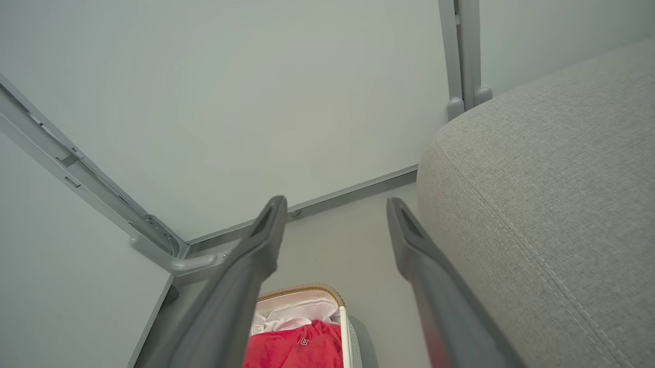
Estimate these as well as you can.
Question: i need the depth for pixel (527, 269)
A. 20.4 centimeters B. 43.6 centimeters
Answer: A. 20.4 centimeters

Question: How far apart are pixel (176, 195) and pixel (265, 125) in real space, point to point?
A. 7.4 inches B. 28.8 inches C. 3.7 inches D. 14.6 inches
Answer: D. 14.6 inches

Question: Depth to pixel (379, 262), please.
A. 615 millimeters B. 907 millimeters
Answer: A. 615 millimeters

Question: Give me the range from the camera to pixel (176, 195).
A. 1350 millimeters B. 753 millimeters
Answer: B. 753 millimeters

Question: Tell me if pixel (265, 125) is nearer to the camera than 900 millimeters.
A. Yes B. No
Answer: A. Yes

